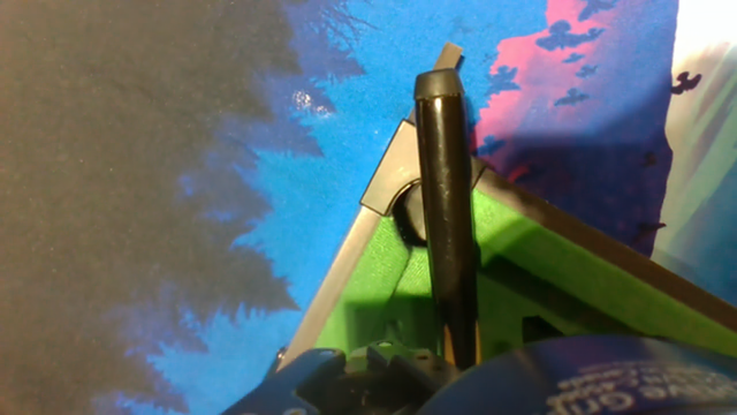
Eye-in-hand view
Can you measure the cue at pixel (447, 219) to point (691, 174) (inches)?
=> 6.6
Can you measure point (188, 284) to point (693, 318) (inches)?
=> 9.8
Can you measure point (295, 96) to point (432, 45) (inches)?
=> 3.0
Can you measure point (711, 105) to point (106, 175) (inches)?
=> 12.8
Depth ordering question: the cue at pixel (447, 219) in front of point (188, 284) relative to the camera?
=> yes
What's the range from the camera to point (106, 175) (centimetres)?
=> 28.6
